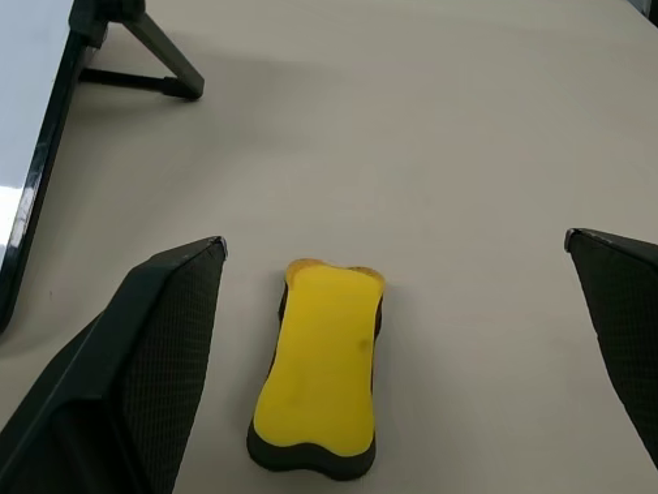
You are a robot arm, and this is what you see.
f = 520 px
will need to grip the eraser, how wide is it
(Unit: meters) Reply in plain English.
roughly 0.031 m

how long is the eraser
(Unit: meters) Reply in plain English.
Somewhere around 0.064 m.

